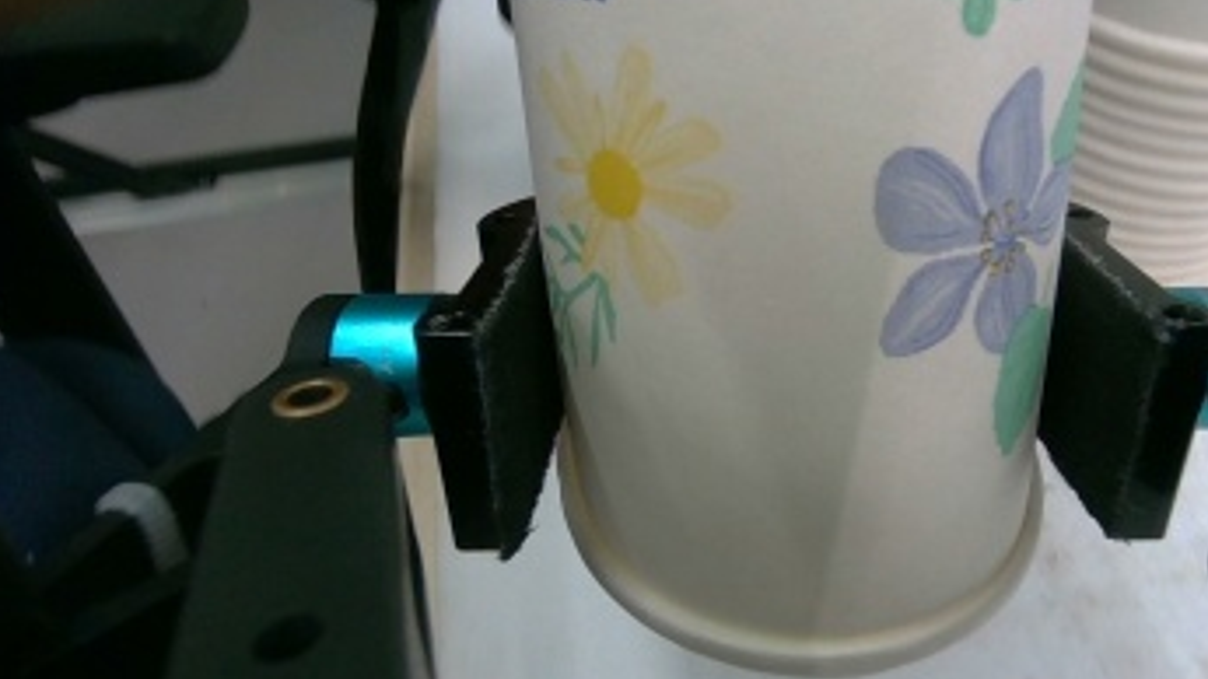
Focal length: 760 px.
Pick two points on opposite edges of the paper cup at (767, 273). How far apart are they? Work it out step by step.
Real size ≈ 5.5 cm
Edge pixels: (551, 273), (1055, 273)
Size in the image = 1055 - 551 = 504 px
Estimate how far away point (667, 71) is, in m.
0.067
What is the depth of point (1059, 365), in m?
0.098
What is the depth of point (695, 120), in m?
0.068
